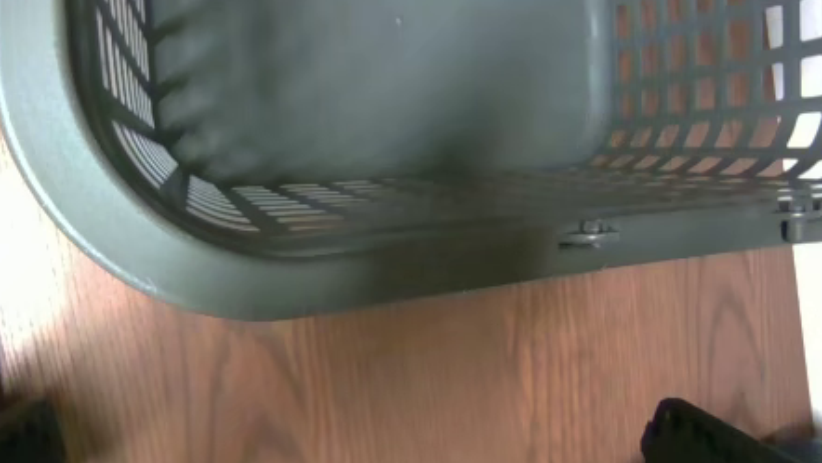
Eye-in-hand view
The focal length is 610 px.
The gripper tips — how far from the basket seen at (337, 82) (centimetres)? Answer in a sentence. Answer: The distance from the fingertips to the basket seen at (337, 82) is 35.7 centimetres.
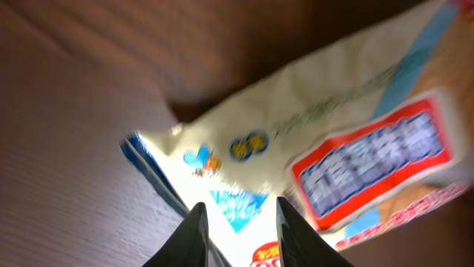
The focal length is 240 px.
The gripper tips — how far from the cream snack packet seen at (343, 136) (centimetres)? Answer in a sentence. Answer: The distance from the fingertips to the cream snack packet seen at (343, 136) is 8.3 centimetres.
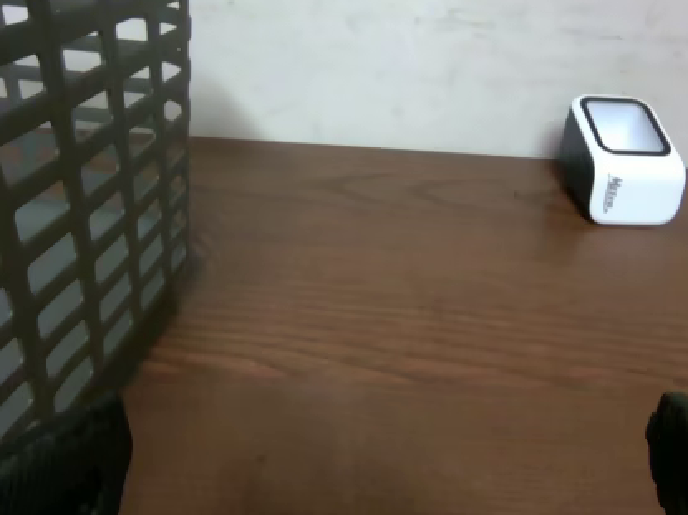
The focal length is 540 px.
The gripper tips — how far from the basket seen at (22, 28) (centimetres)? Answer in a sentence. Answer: The distance from the fingertips to the basket seen at (22, 28) is 16.1 centimetres.
